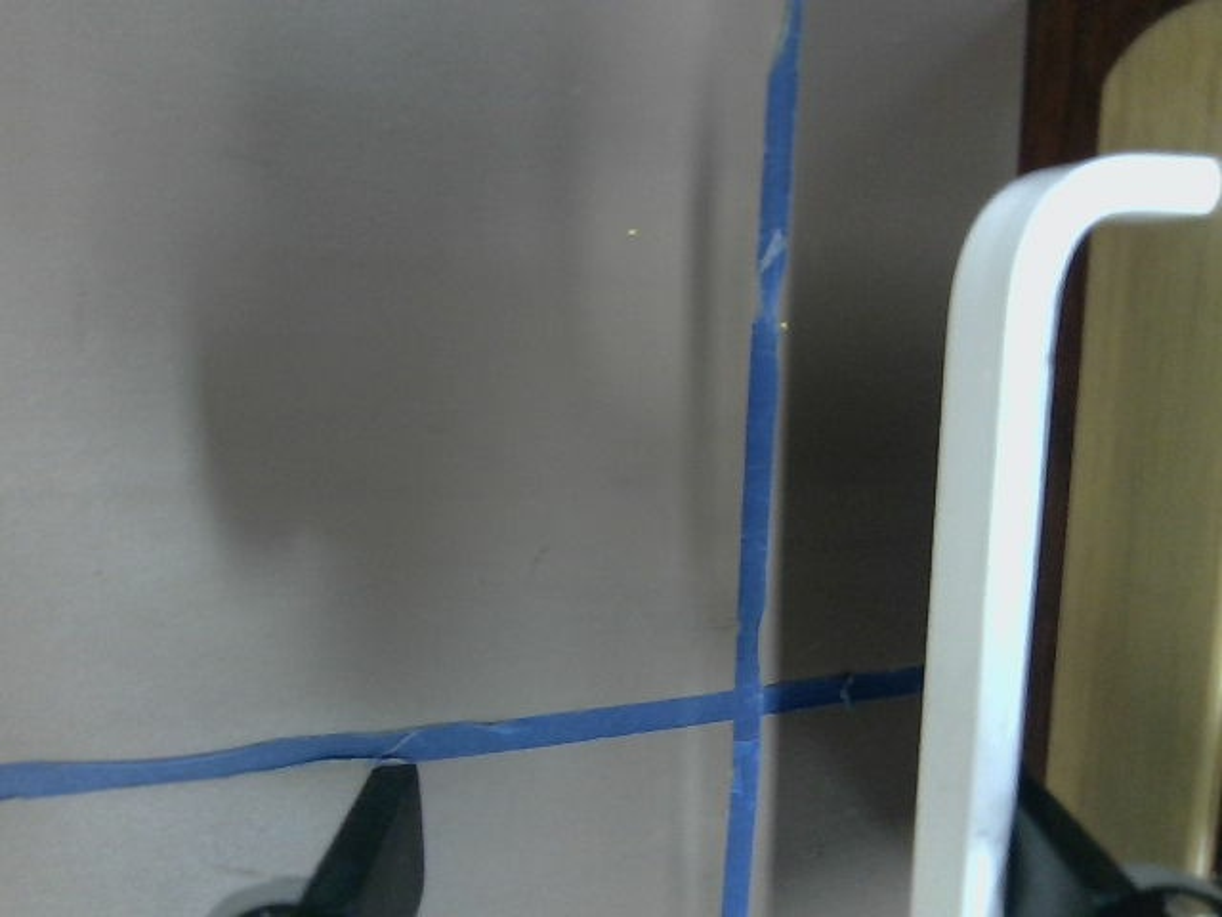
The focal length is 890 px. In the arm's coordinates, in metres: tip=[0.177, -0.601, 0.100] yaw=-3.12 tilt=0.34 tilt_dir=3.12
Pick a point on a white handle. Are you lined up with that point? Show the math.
White handle: pixel (1028, 230)
Going straight down, the gripper lands at: (537, 614)
Gap right in the image ≈ 0.037 m
Gap up in the image ≈ 0.093 m
Image right, in the arm's axes = (cos(yaw), sin(yaw)) = (cos(-3.12), sin(-3.12)) = (-1.000, -0.022)
Image up, in the arm's axes = (-sin(yaw), cos(yaw)) = (0.022, -1.000)
Move = gap right · image right + gap up · image up = 0.037 · (-1.000, -0.022) + 0.093 · (0.022, -1.000) = (-0.035, -0.094) m
Target = tip + move = (0.177, -0.601) + (-0.035, -0.094) = (0.142, -0.695) m
Distance to move = √((-0.035)² + (-0.094)²) = 0.100 m
Lined up (within 0.02 m)? 0.100 ≥ 0.02, so no
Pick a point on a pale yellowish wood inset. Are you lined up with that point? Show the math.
Pale yellowish wood inset: pixel (1135, 763)
Going straight down, the gripper lands at: (537, 614)
Gap right in the image ≈ 0.077 m
Gap up in the image ≈ 0.002 m
Image right, in the arm's axes = (cos(yaw), sin(yaw)) = (cos(-3.12), sin(-3.12)) = (-1.000, -0.022)
Image up, in the arm's axes = (-sin(yaw), cos(yaw)) = (0.022, -1.000)
Move = gap right · image right + gap up · image up = 0.077 · (-1.000, -0.022) + 0.002 · (0.022, -1.000) = (-0.077, -0.004) m
Target = tip + move = (0.177, -0.601) + (-0.077, -0.004) = (0.100, -0.605) m
Distance to move = √((-0.077)² + (-0.004)²) = 0.077 m
Lined up (within 0.02 m)? 0.077 ≥ 0.02, so no
